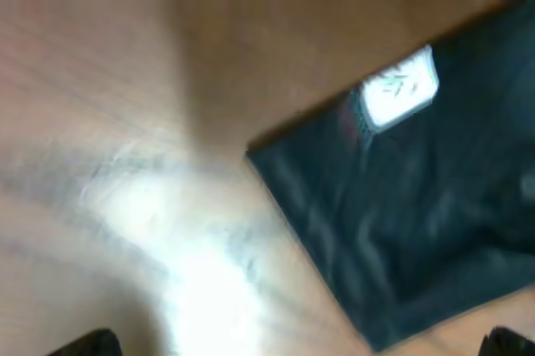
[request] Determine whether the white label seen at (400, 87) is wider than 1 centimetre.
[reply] Yep
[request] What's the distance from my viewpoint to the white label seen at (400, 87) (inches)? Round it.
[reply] 7 inches
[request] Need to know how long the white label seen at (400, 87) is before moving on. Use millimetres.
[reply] 40 millimetres
